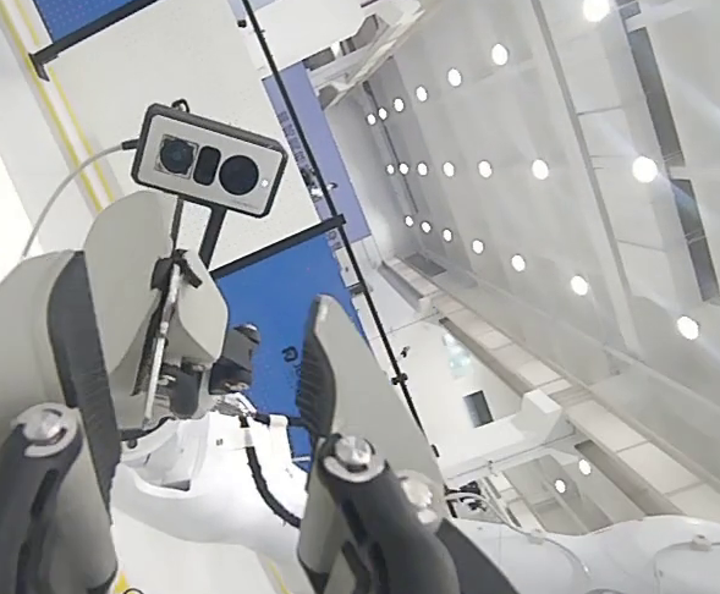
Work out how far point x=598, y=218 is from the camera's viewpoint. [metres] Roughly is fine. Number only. 6.40
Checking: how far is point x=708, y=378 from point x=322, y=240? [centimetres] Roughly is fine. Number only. 434
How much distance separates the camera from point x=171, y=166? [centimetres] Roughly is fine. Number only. 26
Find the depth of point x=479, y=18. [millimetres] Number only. 6711
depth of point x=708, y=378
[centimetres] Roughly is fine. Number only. 600
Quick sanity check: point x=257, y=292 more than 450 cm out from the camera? nope
